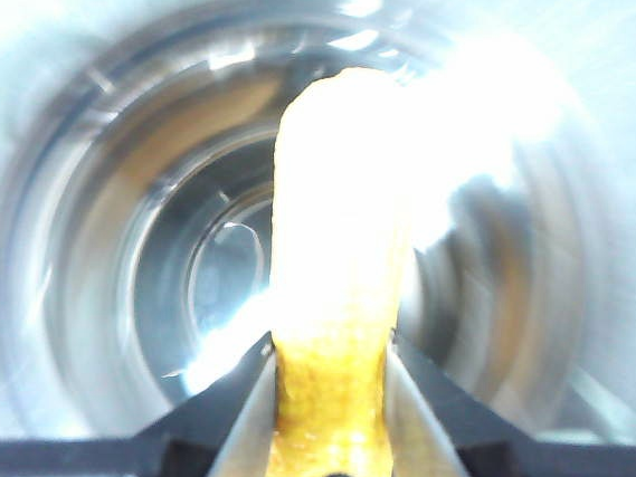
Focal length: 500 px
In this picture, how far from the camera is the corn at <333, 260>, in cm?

11.5 cm, roughly.

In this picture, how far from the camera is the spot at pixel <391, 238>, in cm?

11.8 cm, roughly.

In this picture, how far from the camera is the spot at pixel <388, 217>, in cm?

11.6 cm, roughly.

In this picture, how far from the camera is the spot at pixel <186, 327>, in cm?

28.0 cm, roughly.

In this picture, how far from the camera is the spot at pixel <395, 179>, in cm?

11.6 cm, roughly.

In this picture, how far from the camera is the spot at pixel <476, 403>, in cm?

9.5 cm, roughly.

